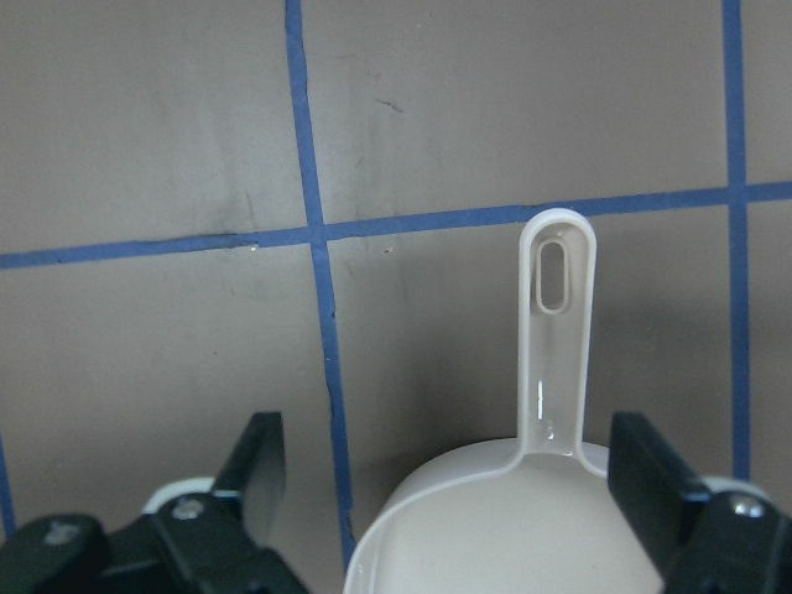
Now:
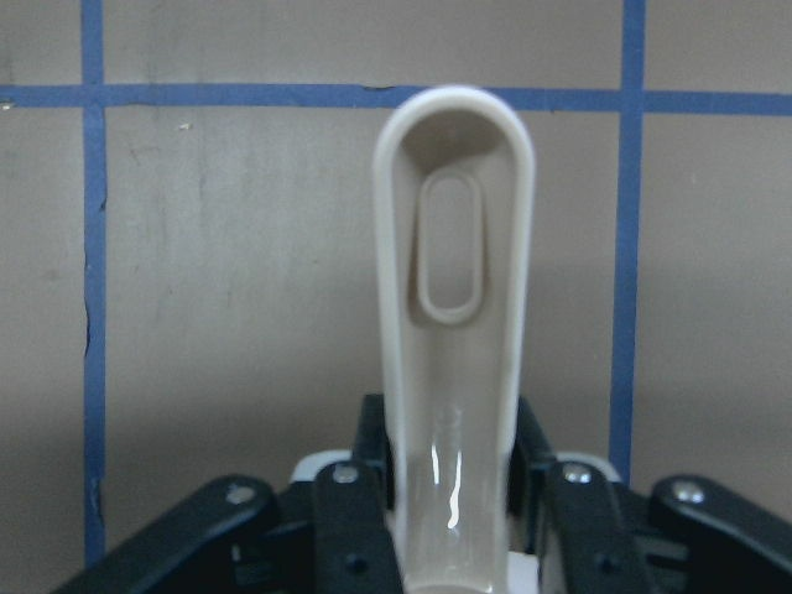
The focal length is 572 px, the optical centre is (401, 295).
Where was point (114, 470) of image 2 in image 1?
[365, 503]
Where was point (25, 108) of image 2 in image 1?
[267, 248]
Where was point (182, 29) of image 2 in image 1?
[377, 176]
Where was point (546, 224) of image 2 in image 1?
[675, 298]
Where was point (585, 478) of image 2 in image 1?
on the gripper
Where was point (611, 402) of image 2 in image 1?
[737, 429]
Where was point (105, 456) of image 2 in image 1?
[357, 493]
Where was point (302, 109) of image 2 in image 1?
[475, 228]
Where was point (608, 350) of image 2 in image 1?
[732, 391]
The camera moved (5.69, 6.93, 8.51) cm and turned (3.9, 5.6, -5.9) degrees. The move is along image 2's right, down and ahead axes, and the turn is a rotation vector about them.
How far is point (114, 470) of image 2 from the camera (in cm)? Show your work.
In image 1: (365, 503)
Lens distortion: small
With the camera's turn undone = (365, 503) rotated by (-3.9, -5.6, 5.9) degrees = (282, 543)
Disparity in x = 282 - 114 = 168 px
Pixels from centre = 282 - 401 = -119 px
Depth = (focal length × move right - pixels from centre × move ahead) / disparity = (572 × 5.69 - (-119) × 8.51) / 168 = (3254.68 - (-1012.69)) / 168 = 4267.37 / 168 = 25.4 cm
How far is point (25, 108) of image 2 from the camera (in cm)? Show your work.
In image 1: (267, 248)
Lens distortion: small
With the camera's turn undone = (267, 248) rotated by (-3.9, -5.6, 5.9) degrees = (211, 269)
Disparity in x = 211 - 25 = 186 px
Pixels from centre = 211 - 401 = -190 px
Depth = (focal length × move right - pixels from centre × move ahead) / disparity = (572 × 5.69 - (-190) × 8.51) / 186 = (3254.68 - (-1616.9)) / 186 = 4871.58 / 186 = 26.2 cm
